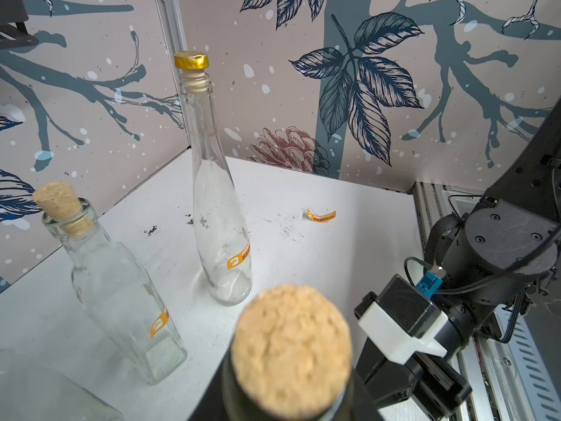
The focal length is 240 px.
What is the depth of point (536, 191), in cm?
20.8
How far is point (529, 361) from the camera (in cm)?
34.6
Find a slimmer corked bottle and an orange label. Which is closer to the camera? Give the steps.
Slimmer corked bottle: at (220, 230), depth ~ 30.2 cm
Orange label: at (241, 256), depth ~ 33.7 cm
Comparison: 30.2 < 33.7
Closer: slimmer corked bottle
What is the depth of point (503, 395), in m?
0.32
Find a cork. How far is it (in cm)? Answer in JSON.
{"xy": [54, 196], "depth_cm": 16.2}
